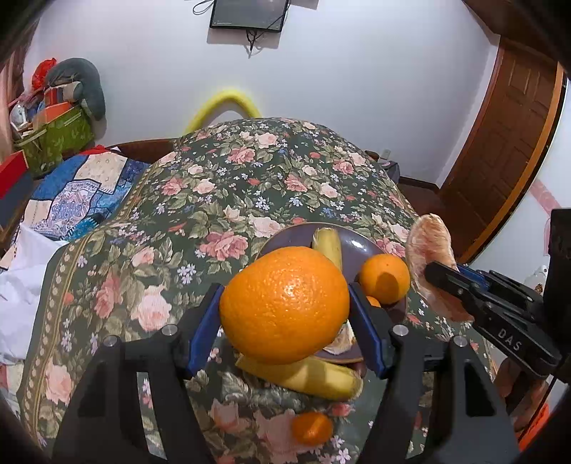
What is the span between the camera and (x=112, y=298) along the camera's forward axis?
0.17 m

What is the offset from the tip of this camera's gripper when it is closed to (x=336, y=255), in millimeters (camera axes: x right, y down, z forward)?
(59, -6, 120)

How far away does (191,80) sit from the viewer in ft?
3.24

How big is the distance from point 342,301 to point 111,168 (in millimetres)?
868

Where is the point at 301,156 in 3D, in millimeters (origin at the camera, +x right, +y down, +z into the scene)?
(37, -176, 502)

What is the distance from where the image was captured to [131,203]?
378mm

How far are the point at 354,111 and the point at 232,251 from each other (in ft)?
4.82

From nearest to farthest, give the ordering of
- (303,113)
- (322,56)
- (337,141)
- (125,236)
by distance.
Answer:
(125,236) → (337,141) → (322,56) → (303,113)

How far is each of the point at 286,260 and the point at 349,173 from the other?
0.48 m

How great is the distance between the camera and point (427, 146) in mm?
1605

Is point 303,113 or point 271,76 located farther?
point 303,113

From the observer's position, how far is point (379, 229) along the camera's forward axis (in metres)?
0.37

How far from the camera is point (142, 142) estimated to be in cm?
66.0

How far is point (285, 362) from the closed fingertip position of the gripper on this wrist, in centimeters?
5.1

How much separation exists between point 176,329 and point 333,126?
157.9 cm

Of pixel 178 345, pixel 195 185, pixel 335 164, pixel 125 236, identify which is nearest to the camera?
pixel 178 345

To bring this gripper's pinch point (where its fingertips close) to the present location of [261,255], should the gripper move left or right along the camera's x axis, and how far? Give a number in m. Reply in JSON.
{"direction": "left", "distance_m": 0.029}

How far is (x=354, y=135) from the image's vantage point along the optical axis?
4.823 feet

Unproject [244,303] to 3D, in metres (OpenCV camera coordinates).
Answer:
(-0.016, 0.029, 0.083)

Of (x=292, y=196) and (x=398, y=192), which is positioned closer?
(x=292, y=196)

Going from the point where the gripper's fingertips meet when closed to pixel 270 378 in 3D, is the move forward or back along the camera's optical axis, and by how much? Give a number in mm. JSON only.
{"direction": "forward", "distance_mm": 24}

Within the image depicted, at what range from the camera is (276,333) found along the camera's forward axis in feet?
0.26

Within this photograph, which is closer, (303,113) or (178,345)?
(178,345)

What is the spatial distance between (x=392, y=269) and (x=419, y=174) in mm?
2123

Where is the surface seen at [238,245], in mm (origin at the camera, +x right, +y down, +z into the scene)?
(-63, 19, 283)

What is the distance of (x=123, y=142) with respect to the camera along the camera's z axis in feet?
3.69

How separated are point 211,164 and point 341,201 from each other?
289mm
